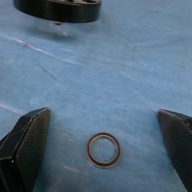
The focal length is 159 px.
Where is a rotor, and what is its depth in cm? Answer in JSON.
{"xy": [57, 10], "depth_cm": 12.9}
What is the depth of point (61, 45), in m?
0.148
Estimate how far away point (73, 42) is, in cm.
15.2
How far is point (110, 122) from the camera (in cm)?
10.6
